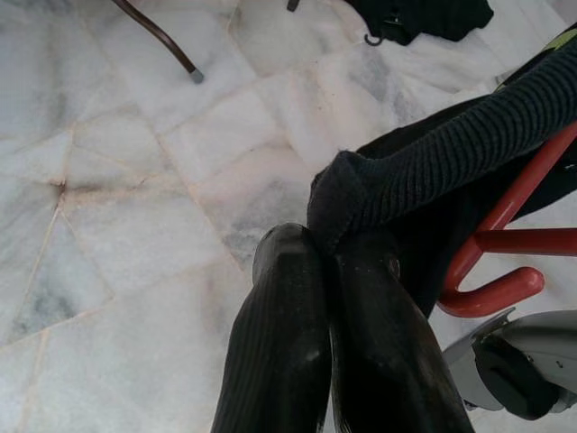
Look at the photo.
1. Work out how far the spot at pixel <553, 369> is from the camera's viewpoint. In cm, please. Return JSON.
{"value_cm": 31.3}
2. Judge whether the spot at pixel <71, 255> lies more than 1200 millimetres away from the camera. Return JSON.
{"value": false}
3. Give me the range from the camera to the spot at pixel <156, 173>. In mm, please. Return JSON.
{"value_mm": 752}
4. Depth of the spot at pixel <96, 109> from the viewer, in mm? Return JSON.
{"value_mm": 784}
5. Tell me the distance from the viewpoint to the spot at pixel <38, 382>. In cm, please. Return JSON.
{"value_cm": 60.8}
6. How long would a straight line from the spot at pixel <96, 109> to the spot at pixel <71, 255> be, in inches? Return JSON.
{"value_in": 12.7}
